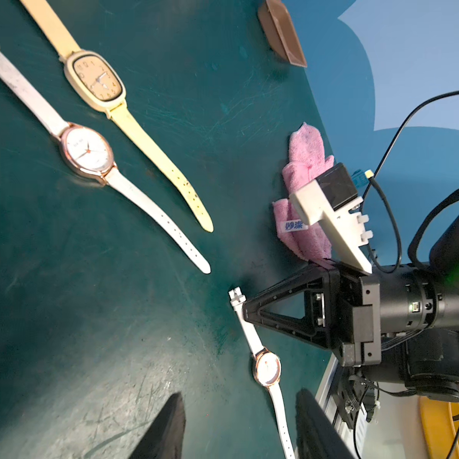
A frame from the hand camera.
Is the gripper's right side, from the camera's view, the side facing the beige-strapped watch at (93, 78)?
no

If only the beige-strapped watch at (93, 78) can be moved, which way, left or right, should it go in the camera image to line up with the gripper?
right

